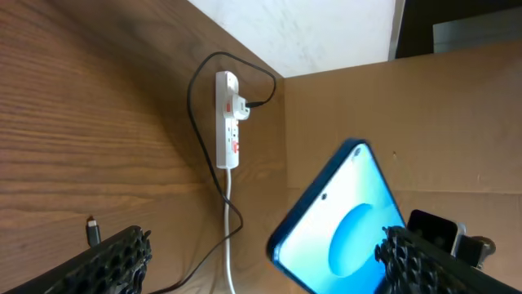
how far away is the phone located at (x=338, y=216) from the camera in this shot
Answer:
134 millimeters
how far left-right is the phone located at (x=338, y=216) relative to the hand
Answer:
Right 39 millimeters
